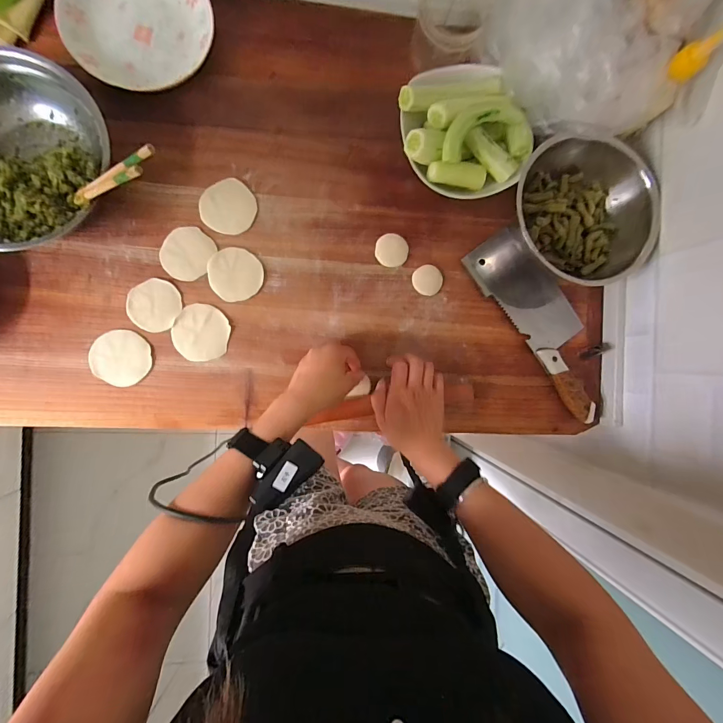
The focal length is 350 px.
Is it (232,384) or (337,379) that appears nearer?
(337,379)

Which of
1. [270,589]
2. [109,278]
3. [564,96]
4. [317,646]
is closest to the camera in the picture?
[317,646]

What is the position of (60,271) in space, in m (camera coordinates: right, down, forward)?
(-0.390, -0.117, 0.458)

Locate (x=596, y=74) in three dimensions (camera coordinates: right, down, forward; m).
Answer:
(0.258, -0.315, 0.389)

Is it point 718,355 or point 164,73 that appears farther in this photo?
point 164,73

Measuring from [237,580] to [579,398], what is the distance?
1.675 feet

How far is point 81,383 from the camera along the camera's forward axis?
464 millimetres

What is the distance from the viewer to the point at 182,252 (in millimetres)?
468

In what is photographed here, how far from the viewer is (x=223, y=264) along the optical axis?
0.477 m

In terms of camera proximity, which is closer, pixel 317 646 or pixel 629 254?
pixel 317 646

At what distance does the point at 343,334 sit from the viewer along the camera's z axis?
49.7 centimetres

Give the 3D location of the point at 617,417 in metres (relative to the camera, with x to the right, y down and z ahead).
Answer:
(0.383, 0.084, 0.528)

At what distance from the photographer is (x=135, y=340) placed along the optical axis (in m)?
0.466

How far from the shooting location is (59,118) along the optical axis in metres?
0.449

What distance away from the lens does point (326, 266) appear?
0.494m

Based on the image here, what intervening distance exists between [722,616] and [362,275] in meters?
0.616

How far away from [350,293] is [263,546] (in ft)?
1.118

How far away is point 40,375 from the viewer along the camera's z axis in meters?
0.459

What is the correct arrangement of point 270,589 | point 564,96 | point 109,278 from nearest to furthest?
1. point 270,589
2. point 564,96
3. point 109,278

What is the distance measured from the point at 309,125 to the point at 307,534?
53.3 cm

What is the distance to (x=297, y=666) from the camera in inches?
11.93

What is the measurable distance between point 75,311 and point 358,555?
0.467 m

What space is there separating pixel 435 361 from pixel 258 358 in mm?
251
